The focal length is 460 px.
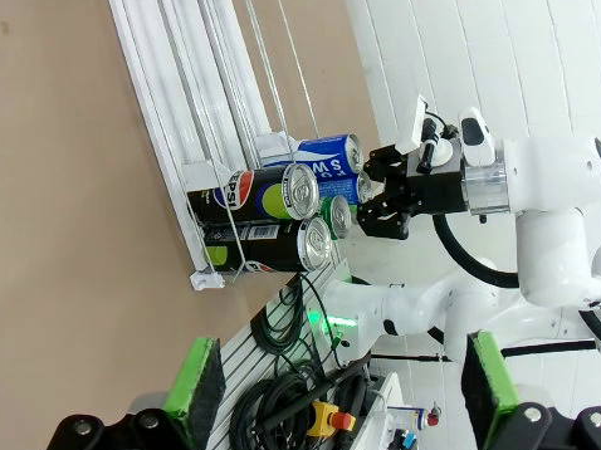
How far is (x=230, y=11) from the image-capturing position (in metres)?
0.574

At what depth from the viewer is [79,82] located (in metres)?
0.380

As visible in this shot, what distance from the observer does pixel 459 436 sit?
2276 millimetres

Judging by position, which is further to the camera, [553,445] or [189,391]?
[189,391]

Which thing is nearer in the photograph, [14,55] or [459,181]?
[14,55]

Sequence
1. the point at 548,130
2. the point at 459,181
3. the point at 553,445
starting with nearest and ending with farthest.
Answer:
the point at 553,445, the point at 459,181, the point at 548,130

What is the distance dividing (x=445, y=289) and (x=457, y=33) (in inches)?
49.96

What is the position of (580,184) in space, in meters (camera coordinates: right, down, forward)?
(0.312, -0.042, 0.441)

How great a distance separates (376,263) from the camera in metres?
2.191

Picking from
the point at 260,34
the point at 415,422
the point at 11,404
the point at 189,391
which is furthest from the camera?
the point at 415,422

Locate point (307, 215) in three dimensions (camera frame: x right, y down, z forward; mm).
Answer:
(7, -9, 437)

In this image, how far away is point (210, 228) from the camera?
48.9 cm

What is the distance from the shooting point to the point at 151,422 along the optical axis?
9.5cm

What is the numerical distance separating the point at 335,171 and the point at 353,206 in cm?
5.2

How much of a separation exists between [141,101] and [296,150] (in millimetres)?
217

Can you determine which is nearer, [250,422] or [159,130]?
[159,130]

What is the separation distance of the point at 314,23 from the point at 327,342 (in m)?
0.688

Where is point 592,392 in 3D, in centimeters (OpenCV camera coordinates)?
(145.7, 84.5, 183.3)

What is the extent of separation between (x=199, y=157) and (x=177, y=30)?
0.154m

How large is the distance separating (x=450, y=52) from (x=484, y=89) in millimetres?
215

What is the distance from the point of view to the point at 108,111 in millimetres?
410

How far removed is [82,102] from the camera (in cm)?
38.2

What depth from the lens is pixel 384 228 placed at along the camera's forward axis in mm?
551
